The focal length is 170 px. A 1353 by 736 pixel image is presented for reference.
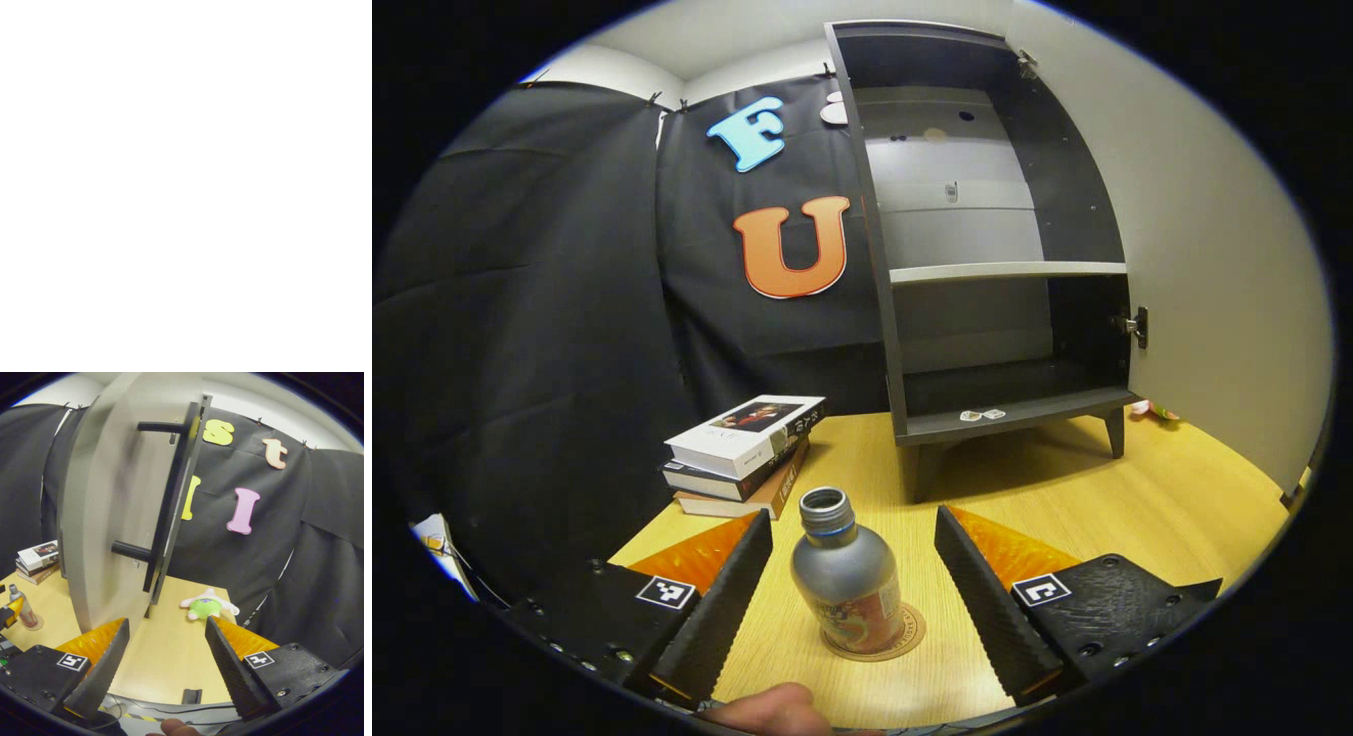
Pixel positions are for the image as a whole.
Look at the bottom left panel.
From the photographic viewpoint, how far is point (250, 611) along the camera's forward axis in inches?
44.61

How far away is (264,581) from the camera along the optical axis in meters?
1.024

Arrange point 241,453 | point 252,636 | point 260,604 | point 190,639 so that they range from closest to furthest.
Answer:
point 252,636 < point 190,639 < point 241,453 < point 260,604

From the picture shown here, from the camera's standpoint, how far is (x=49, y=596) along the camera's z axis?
0.464 metres

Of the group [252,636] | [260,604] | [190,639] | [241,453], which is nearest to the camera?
[252,636]

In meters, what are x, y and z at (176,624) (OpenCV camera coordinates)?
(-0.016, 0.313, 0.582)

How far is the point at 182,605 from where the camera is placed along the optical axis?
0.688 m

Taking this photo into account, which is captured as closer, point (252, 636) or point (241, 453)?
point (252, 636)

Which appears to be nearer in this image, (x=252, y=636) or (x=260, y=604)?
(x=252, y=636)

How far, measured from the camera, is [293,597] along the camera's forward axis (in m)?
0.814

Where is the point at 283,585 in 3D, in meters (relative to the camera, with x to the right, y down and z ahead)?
(0.696, 0.231, 0.922)

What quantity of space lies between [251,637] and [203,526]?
2.827 ft

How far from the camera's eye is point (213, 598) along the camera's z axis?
692 mm

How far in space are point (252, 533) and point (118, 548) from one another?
0.938 meters

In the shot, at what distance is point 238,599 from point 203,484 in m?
0.901

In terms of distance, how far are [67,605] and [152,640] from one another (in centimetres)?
35.4

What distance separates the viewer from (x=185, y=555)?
0.987 m

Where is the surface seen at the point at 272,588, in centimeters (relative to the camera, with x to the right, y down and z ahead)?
(66.2, 26.9, 101.7)

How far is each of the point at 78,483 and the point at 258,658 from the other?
0.151 metres

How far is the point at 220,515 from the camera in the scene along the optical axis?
2.931ft

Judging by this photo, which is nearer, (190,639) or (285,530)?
(190,639)

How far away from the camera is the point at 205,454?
787 millimetres

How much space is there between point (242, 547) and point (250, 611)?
610 millimetres
